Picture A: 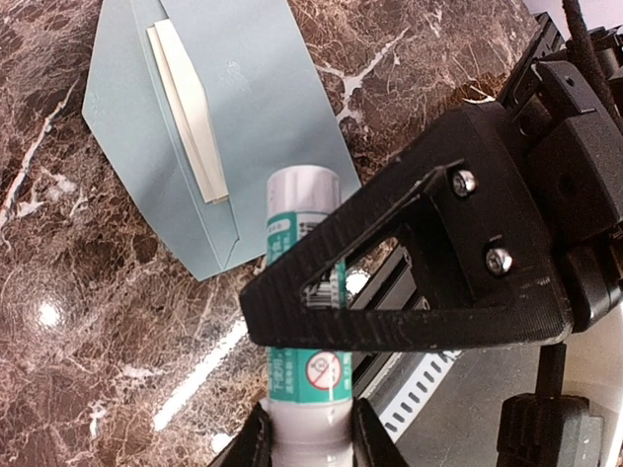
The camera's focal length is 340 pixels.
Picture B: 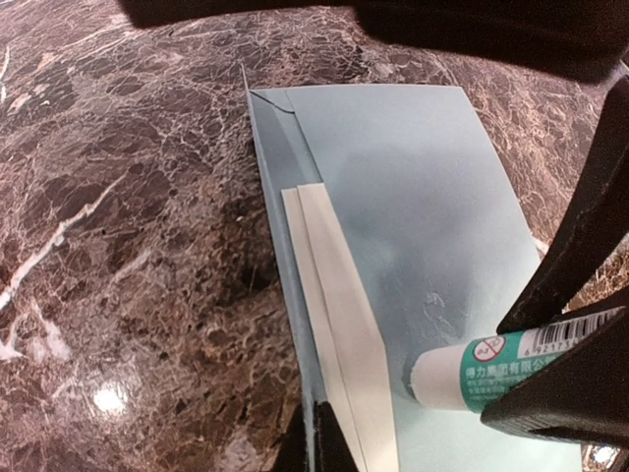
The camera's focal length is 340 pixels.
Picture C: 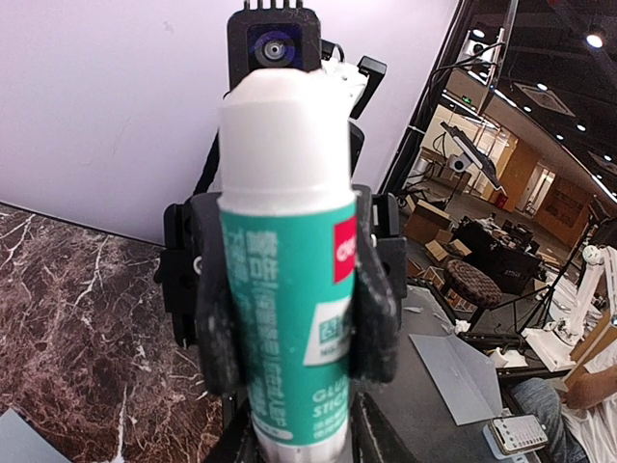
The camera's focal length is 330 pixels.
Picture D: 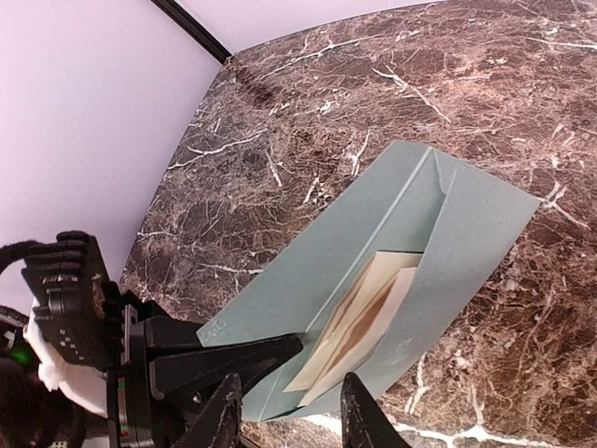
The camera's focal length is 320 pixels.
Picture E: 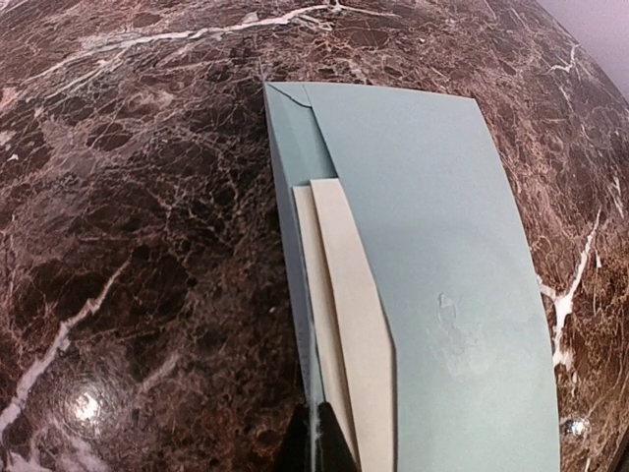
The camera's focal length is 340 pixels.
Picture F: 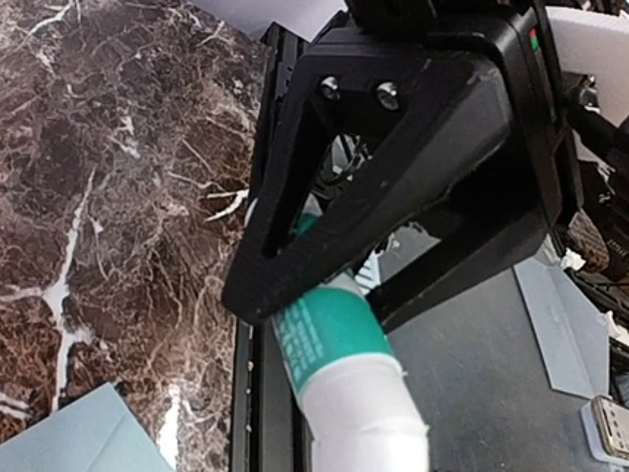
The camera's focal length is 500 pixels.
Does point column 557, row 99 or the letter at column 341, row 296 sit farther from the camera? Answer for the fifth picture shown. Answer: Point column 557, row 99.
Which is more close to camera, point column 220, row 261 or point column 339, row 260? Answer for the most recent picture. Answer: Point column 339, row 260.
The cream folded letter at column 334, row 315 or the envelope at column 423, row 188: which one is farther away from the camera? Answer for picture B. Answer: The envelope.
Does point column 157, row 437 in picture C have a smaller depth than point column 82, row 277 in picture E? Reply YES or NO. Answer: NO.
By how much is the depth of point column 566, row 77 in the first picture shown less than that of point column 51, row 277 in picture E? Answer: 1.3in.
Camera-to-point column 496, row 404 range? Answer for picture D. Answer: 7.9in.
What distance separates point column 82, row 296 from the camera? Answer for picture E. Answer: 3.8in.
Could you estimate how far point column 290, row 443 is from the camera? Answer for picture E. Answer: 2.7in.
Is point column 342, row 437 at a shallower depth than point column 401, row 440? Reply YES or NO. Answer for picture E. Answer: YES.
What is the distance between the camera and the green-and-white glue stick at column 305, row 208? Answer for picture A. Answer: 3.4in.
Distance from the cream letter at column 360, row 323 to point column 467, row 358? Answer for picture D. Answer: 6.0in.
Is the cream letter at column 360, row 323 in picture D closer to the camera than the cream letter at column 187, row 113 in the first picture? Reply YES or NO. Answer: YES.
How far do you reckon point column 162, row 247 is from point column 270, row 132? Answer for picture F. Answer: 7.4in.
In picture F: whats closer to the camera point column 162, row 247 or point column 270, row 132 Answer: Point column 162, row 247.
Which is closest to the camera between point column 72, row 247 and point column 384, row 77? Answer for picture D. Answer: Point column 72, row 247.
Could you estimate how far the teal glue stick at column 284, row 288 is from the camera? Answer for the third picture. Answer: 2.0in.
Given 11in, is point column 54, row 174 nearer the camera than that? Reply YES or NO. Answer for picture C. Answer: NO.
